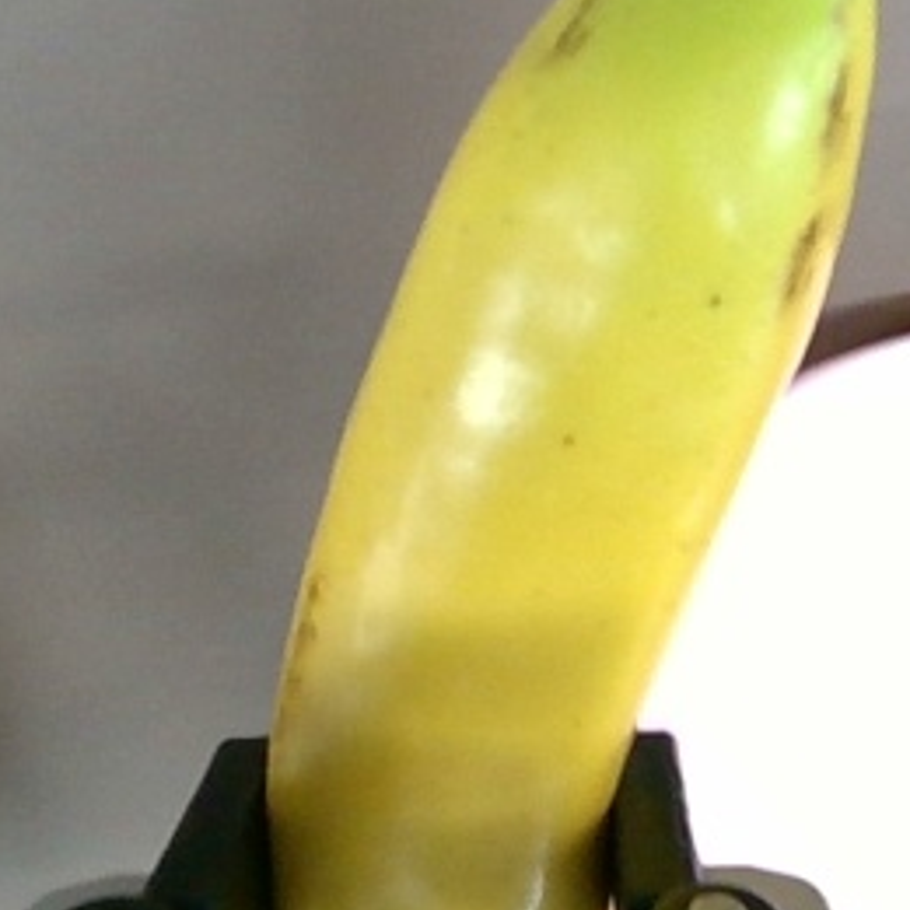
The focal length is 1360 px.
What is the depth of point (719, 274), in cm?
11.4
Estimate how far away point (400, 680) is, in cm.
12.7
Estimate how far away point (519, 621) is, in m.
0.12
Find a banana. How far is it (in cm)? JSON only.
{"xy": [614, 278], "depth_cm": 11.3}
